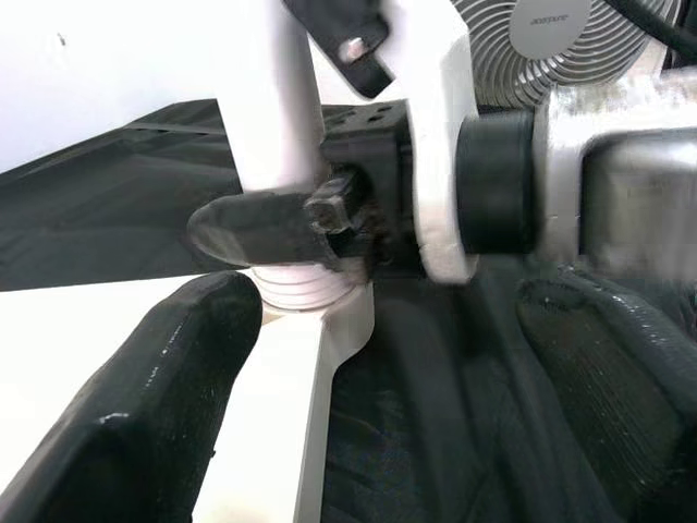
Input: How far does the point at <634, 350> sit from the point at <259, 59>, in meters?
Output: 0.13
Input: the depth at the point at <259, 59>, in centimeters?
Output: 14
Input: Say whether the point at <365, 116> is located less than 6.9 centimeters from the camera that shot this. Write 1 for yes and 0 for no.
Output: 0
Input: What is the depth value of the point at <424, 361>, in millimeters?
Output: 193
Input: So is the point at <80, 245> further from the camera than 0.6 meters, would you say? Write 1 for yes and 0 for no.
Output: 0
